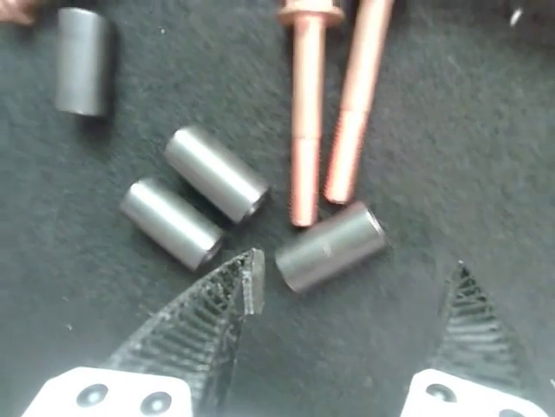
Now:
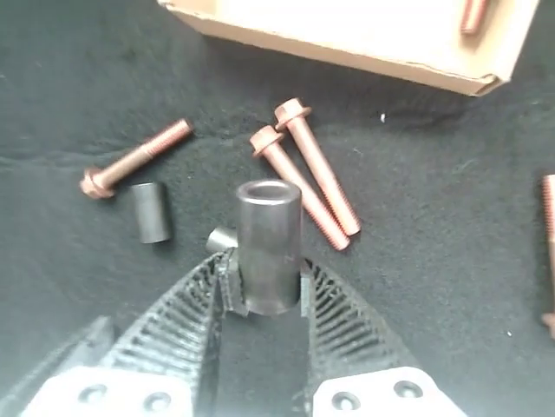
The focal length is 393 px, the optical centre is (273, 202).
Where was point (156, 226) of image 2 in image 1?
[87, 88]
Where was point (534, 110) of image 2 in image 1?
out of view
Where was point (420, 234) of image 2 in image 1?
[502, 221]
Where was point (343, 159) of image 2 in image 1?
[425, 68]
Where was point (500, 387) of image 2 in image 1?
out of view
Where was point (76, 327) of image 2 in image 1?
out of view
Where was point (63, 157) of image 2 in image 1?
out of view
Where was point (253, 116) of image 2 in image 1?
out of view
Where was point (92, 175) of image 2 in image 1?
out of view
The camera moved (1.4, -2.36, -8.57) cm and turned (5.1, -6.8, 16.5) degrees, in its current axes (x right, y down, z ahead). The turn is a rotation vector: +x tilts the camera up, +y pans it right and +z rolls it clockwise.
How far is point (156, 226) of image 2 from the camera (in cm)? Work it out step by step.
In image 1: (87, 88)
Lens distortion: small
Without the rotation = (87, 88) rotated by (-5.1, 6.8, -16.5) degrees = (125, 176)
Disparity in y = 176 − 226 = -50 px
Pixels from centre = 176 − 202 = -26 px
Depth = (focal length × move down − pixels from centre × move ahead) / disparity = (393 × (-2.36) − (-26) × (-8.57)) / (-50) = (-927.48 − 222.82) / (-50) = -1150.3 / (-50) = 23.0 cm
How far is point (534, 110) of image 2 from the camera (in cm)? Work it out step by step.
In image 1: out of view, so can't triangulate
Depth ≈ 18.4 cm
